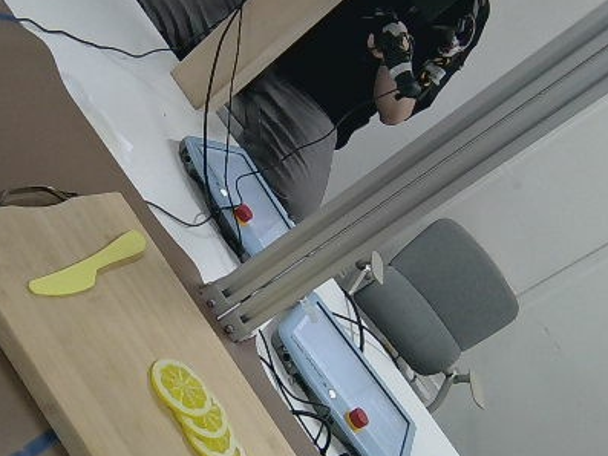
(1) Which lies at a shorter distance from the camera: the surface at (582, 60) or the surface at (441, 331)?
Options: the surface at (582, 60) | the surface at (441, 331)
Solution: the surface at (582, 60)
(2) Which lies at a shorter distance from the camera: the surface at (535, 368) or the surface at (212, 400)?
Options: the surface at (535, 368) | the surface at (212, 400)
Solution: the surface at (212, 400)
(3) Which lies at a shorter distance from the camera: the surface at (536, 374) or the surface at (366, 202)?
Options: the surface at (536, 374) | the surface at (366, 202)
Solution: the surface at (366, 202)
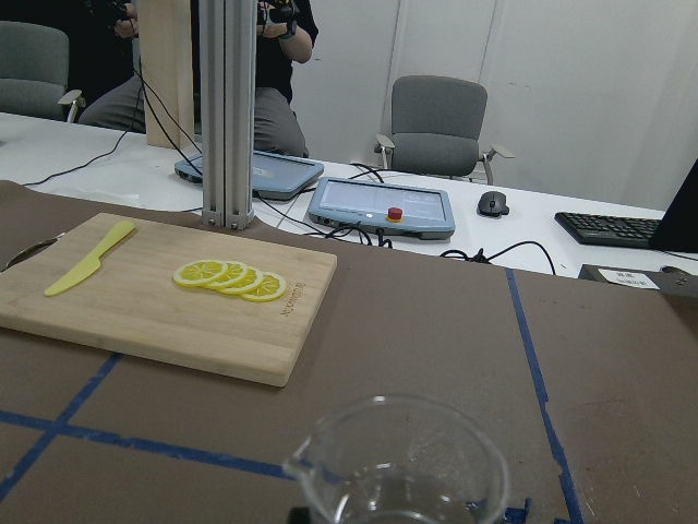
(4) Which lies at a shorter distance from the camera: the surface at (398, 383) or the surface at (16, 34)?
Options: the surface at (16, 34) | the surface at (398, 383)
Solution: the surface at (398, 383)
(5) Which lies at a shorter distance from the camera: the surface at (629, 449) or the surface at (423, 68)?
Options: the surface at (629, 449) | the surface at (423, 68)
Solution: the surface at (629, 449)
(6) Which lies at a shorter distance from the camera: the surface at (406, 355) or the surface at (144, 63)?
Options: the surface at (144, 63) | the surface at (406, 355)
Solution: the surface at (406, 355)
